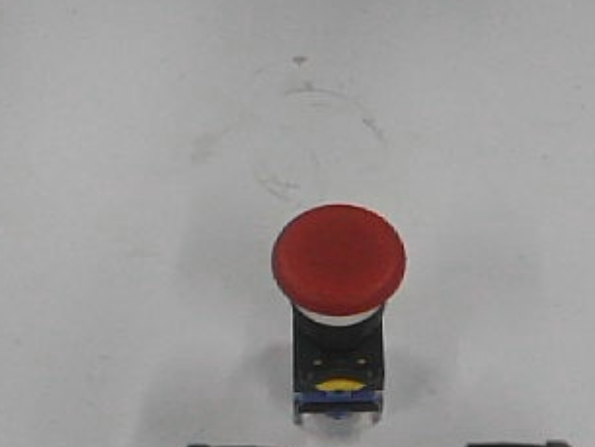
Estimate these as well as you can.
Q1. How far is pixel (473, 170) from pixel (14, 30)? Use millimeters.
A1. Just about 209 millimeters.

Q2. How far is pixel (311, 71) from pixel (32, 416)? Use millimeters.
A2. Just about 187 millimeters.

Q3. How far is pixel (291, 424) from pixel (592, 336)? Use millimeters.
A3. Just about 114 millimeters.

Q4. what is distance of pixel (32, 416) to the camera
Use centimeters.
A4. About 32.5 centimeters.

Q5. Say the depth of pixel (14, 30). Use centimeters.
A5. It's about 43.7 centimeters away.

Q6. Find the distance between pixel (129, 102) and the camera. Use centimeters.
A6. Around 41.1 centimeters.

